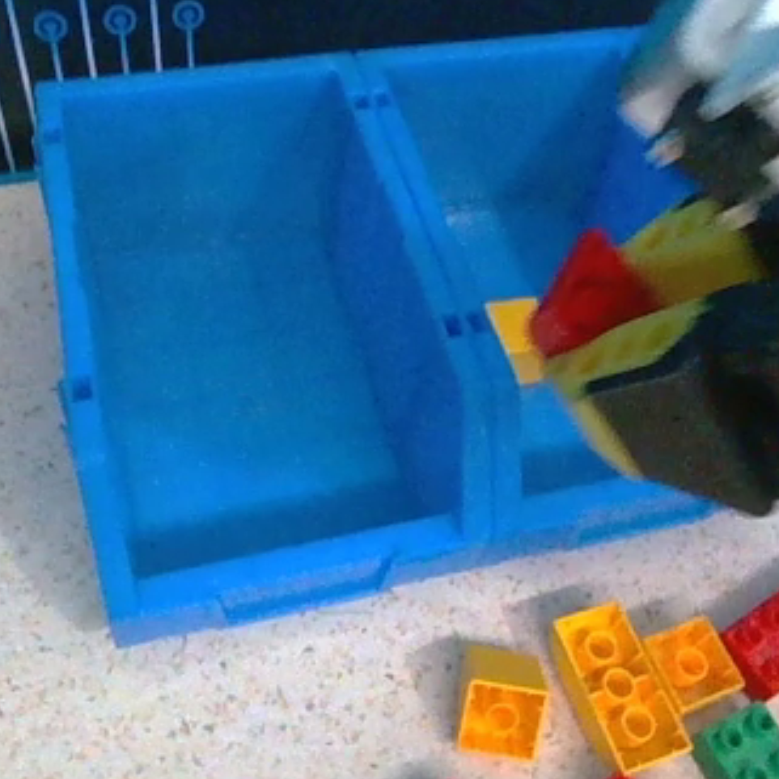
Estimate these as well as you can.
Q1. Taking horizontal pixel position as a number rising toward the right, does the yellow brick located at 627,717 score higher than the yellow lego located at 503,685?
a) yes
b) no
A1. a

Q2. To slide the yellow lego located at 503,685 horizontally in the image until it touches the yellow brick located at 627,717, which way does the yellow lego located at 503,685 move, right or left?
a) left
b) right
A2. b

